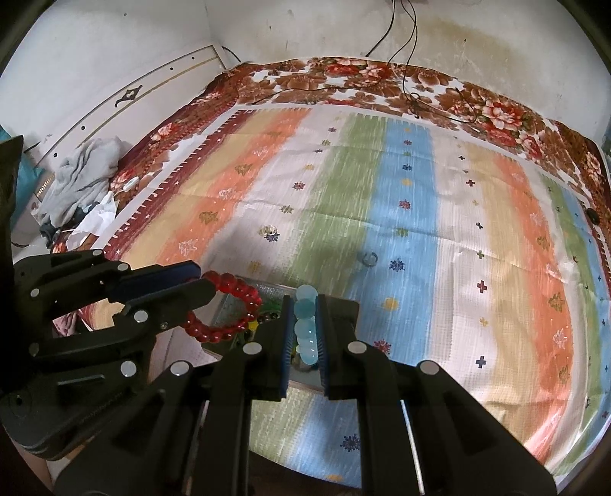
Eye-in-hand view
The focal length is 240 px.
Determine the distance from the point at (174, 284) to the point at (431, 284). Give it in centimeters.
29.9

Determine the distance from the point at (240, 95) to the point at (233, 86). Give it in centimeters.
14.8

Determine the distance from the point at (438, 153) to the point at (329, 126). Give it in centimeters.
28.1

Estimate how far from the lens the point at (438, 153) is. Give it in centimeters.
45.6

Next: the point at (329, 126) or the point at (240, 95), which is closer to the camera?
point at (329, 126)

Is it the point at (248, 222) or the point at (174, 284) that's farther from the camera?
point at (248, 222)

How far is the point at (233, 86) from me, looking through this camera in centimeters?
81.2

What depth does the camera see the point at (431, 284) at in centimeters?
28.6

